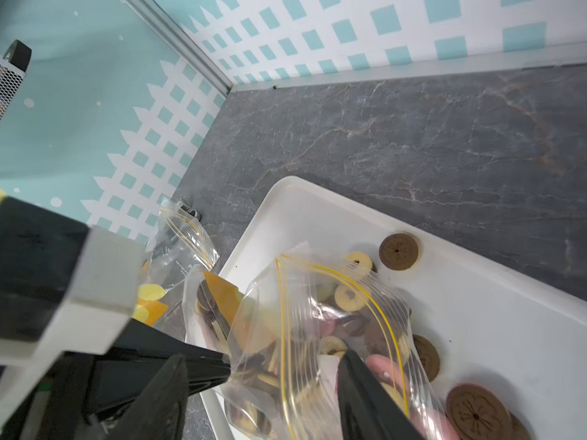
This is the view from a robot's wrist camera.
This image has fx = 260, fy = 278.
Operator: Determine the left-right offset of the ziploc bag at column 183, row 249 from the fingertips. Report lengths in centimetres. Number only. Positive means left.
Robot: 12.7
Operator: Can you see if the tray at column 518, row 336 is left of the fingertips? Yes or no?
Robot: no
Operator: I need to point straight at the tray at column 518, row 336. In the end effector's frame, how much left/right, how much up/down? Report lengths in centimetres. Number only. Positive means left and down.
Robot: -16.3, 4.4
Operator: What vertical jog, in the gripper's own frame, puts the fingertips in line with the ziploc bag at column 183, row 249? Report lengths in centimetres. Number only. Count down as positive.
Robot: 13.7
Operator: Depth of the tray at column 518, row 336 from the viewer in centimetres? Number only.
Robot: 16.5
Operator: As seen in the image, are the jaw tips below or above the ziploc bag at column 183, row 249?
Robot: below
